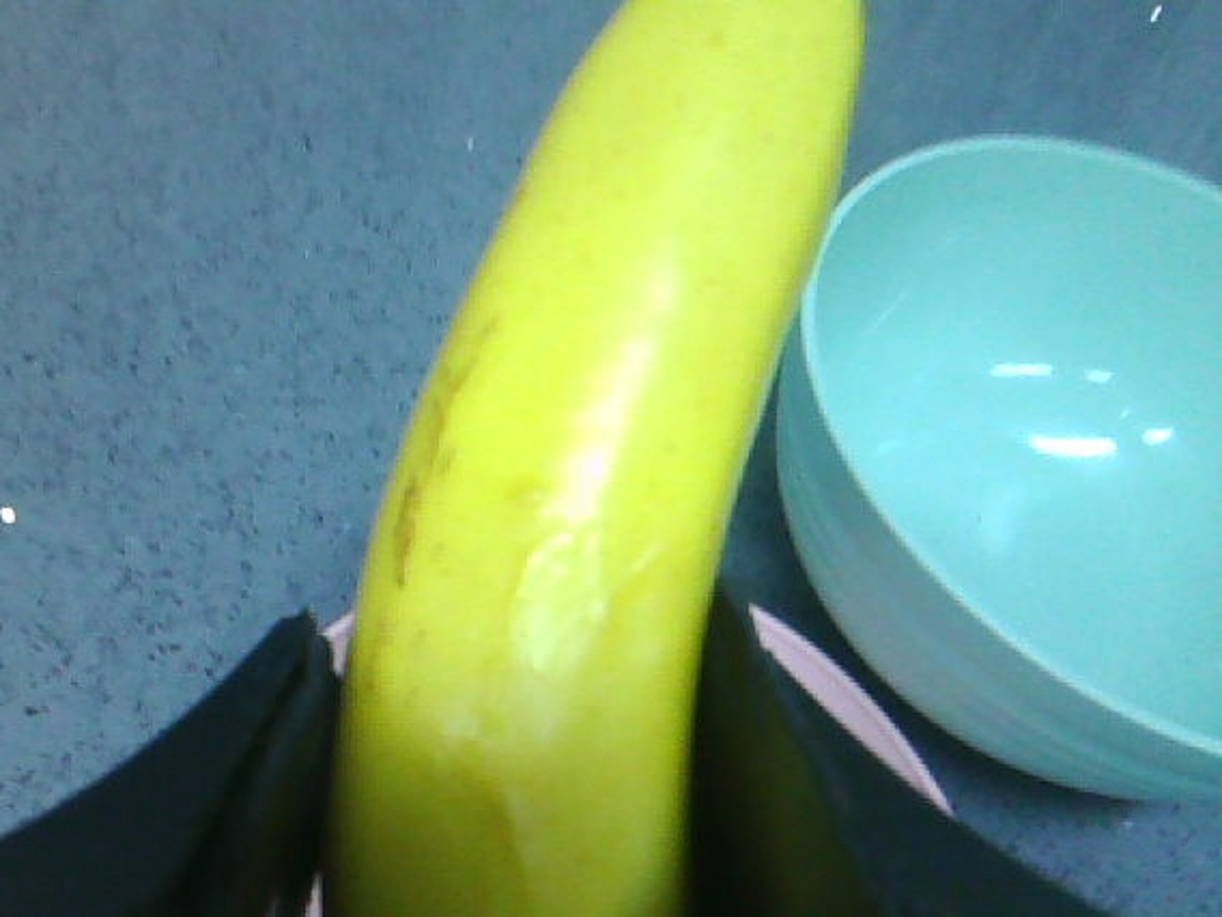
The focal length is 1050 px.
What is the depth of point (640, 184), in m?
0.114
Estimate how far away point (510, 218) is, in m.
0.121
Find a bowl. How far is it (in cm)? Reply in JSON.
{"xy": [999, 386], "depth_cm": 36.3}
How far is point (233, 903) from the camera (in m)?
0.082
